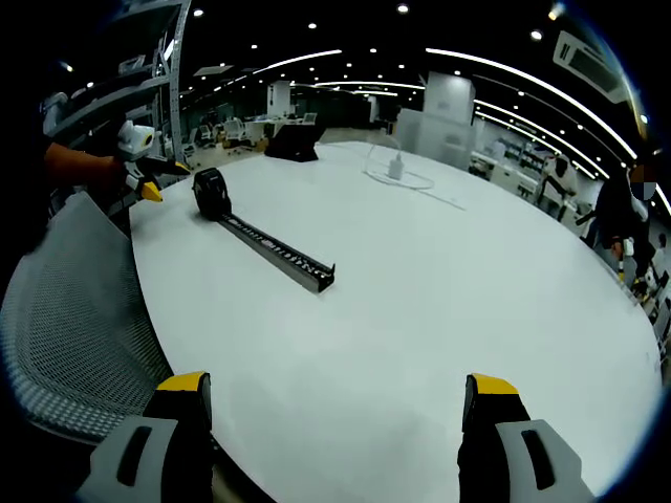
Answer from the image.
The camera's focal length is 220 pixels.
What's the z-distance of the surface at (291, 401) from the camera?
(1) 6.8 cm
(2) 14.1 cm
(2)
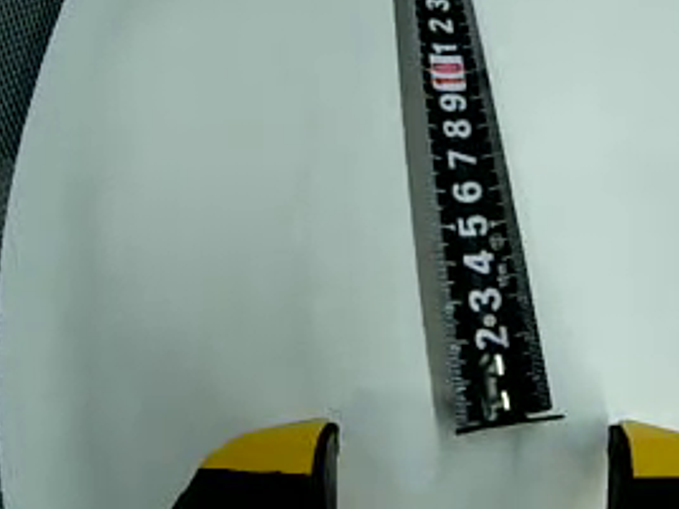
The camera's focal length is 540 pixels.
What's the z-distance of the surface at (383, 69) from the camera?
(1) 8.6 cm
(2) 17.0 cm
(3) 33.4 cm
(2)
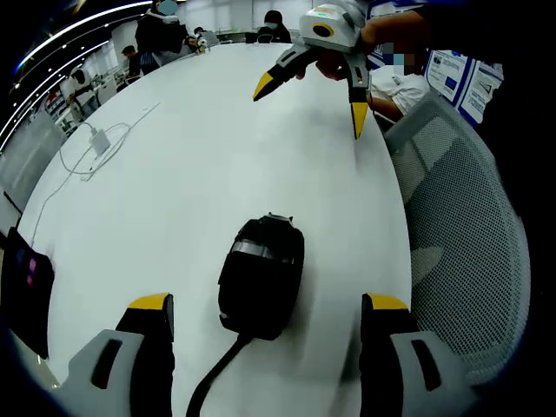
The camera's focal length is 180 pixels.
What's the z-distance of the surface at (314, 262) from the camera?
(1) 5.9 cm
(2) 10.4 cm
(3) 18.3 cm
(3)
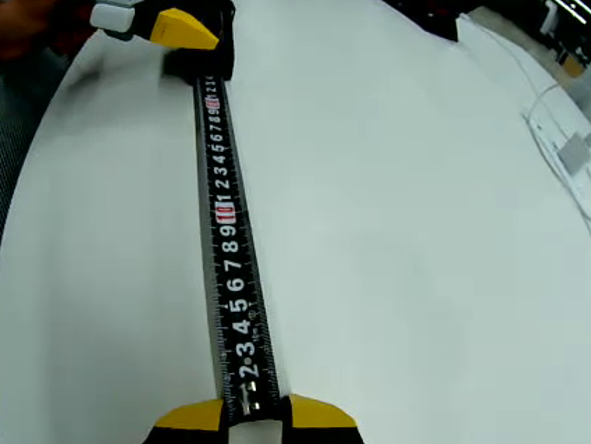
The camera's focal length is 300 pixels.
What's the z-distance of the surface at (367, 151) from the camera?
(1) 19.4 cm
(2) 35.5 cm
(1)
